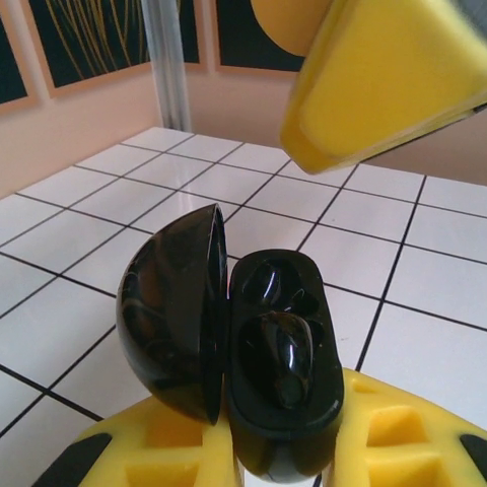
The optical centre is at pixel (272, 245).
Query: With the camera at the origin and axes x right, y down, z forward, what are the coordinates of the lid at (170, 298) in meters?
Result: (-0.017, 0.009, 0.067)
